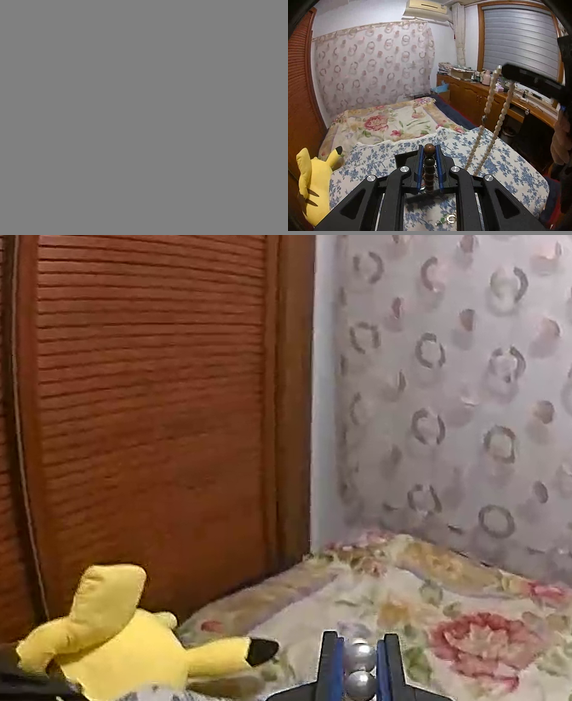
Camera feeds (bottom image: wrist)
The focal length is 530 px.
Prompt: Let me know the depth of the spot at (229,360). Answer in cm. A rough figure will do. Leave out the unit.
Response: 128

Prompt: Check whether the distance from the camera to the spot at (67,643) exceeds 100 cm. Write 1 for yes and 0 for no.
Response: 0

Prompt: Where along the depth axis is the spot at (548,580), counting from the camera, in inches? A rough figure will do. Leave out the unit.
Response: 76

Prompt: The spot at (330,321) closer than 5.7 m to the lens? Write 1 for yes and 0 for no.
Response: 1

